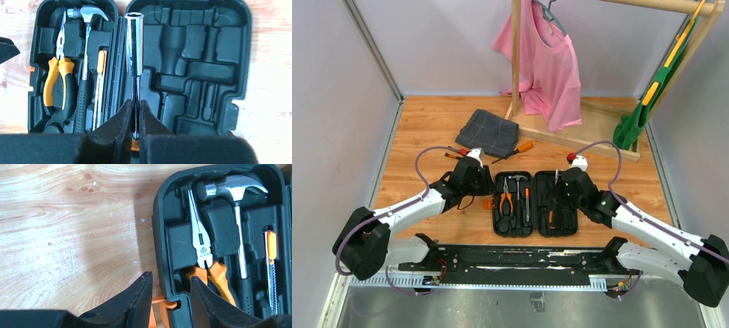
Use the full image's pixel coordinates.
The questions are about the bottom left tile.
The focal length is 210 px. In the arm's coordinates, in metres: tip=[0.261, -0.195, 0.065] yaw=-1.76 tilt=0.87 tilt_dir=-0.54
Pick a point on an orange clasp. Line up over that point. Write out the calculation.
Orange clasp: pixel (158, 317)
Going straight down, the gripper lands at: (160, 272)
Offset right in the picture ≈ 0.010 m
Offset up in the picture ≈ -0.051 m
Picture right, in the arm's axes = (cos(yaw), sin(yaw)) = (cos(-1.76), sin(-1.76)) = (-0.188, -0.982)
Picture up, in the arm's axes = (-sin(yaw), cos(yaw)) = (0.982, -0.188)
Move = offset right · picture right + offset up · picture up = 0.010 · (-0.188, -0.982) + (-0.051) · (0.982, -0.188) = (-0.052, 0.000) m
New position = tip + move = (0.261, -0.195) + (-0.052, 0.000) = (0.209, -0.195) m
Length of the move = √((-0.052)² + 0.000²) = 0.052 m
Lined up before moving (within 0.02 m)? 0.052 ≥ 0.02, so no
